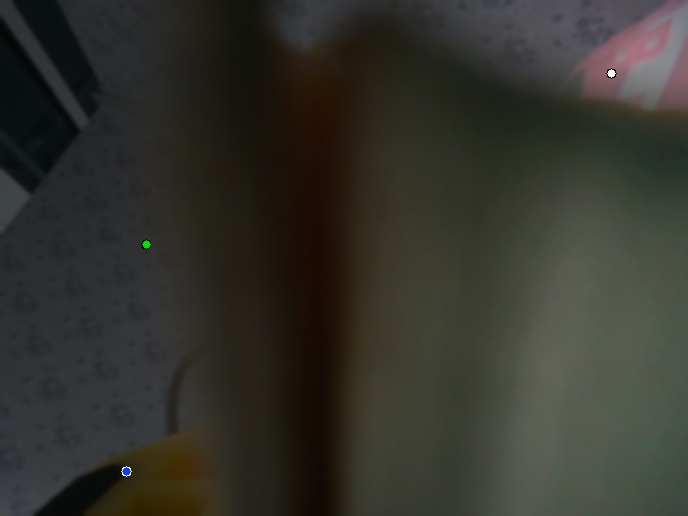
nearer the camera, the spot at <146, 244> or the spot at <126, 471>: spot at <126, 471>
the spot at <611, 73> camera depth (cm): 39.0
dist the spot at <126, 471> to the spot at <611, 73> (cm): 47.9
